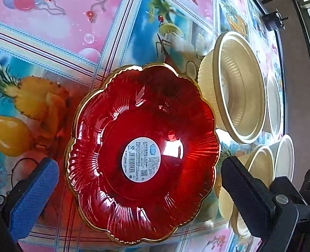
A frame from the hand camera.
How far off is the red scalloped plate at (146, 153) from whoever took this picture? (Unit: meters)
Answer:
0.184
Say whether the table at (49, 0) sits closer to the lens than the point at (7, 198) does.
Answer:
No.
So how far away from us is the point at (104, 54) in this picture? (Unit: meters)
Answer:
0.158
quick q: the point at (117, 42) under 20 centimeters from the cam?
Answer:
Yes.
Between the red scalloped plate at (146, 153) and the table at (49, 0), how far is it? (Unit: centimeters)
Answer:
16.9
